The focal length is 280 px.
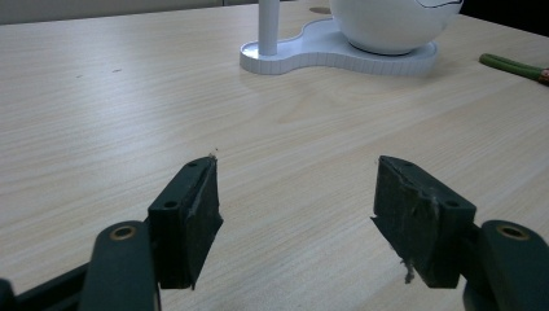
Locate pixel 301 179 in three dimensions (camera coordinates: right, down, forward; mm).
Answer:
(16, 15, 174)

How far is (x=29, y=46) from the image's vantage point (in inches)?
12.04

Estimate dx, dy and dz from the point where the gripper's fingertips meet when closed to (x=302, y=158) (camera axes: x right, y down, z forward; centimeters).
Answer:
(0.9, -0.5, 7.5)

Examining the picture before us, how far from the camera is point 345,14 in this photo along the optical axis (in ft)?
0.95

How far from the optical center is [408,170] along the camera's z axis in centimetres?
9.0

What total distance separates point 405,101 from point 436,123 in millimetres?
38

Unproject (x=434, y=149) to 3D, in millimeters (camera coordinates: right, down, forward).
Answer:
(118, -4, 206)

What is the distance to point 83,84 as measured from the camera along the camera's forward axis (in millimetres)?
248

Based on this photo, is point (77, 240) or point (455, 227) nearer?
point (455, 227)

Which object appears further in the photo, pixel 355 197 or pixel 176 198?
pixel 355 197

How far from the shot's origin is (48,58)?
0.933 ft

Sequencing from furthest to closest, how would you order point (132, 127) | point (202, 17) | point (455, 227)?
1. point (202, 17)
2. point (132, 127)
3. point (455, 227)

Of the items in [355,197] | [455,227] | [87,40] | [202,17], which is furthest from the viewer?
[202,17]

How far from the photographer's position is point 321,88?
0.881 ft

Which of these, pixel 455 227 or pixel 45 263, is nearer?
pixel 455 227

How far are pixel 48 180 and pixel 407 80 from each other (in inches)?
12.45

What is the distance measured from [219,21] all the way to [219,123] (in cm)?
27.3

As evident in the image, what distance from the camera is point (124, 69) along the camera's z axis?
10.90 inches

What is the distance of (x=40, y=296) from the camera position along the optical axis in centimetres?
5.5

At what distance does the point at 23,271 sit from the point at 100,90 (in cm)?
16.9

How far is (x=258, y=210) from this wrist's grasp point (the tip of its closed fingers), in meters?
0.05

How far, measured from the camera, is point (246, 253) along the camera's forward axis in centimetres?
13.3

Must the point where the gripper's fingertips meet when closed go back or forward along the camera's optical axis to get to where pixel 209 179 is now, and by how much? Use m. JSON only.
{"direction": "back", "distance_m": 0.025}

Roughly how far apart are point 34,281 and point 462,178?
0.24m

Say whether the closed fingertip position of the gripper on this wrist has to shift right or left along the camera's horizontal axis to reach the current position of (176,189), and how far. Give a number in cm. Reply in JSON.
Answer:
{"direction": "left", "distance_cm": 3.6}

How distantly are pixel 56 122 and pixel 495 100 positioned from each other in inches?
15.08

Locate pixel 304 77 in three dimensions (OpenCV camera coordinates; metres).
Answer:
(0.031, -0.080, 0.286)
